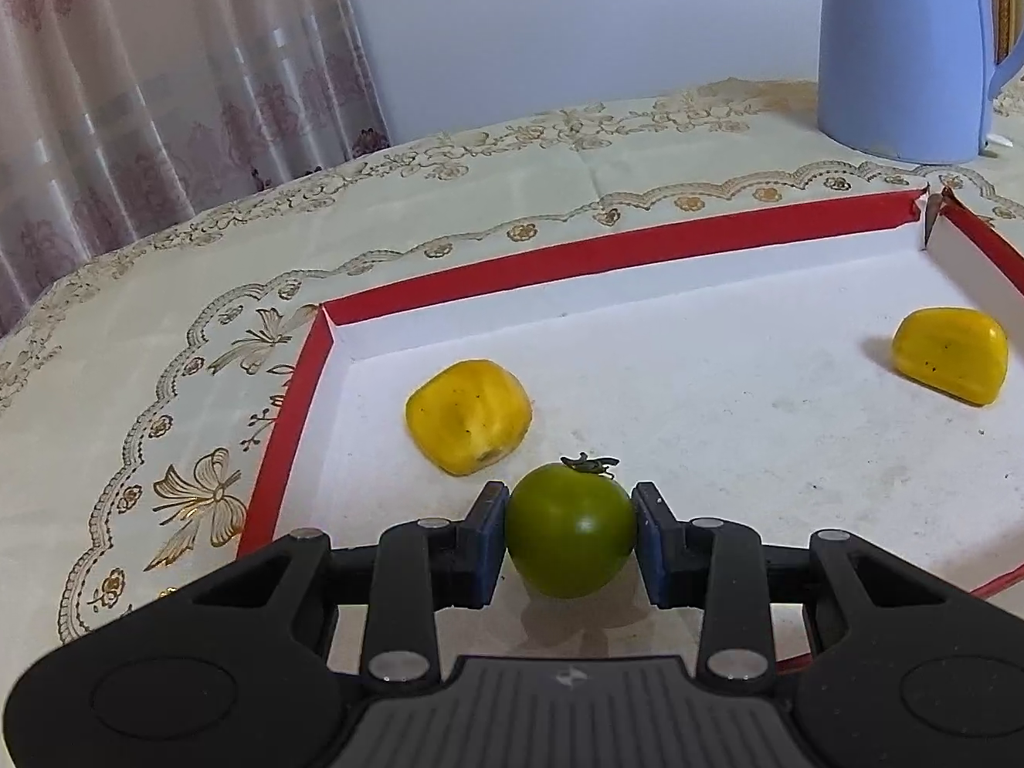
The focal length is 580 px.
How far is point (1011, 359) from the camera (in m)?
0.203
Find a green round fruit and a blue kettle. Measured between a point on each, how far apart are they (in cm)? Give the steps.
Green round fruit: at (567, 518), depth ≈ 12.9 cm
Blue kettle: at (911, 76), depth ≈ 33.8 cm
Gap across the image ≈ 35.3 cm
Depth gap = 33.8 - 12.9 = 20.9 cm
Distance = √(gap across the image² + depth gap²) = √(35.3² + 20.9²) = 41.0 cm
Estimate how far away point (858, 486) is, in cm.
17.7
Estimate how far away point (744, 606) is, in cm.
7.3
